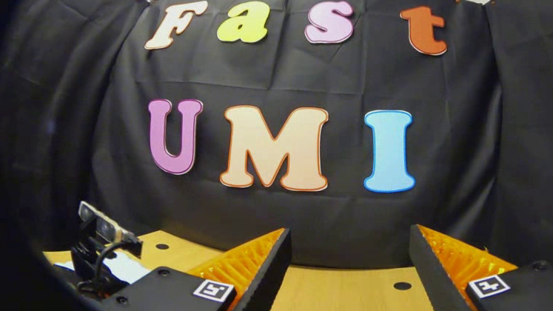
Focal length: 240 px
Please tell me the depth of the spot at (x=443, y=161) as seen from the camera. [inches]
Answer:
roughly 26.0 in
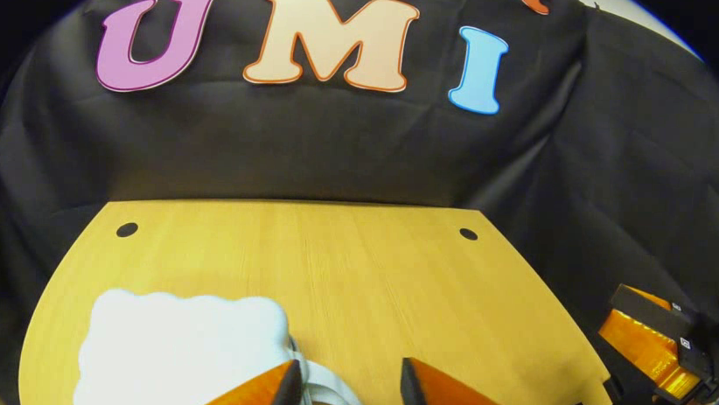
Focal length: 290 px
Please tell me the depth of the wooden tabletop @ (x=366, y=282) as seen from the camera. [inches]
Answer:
roughly 18.9 in
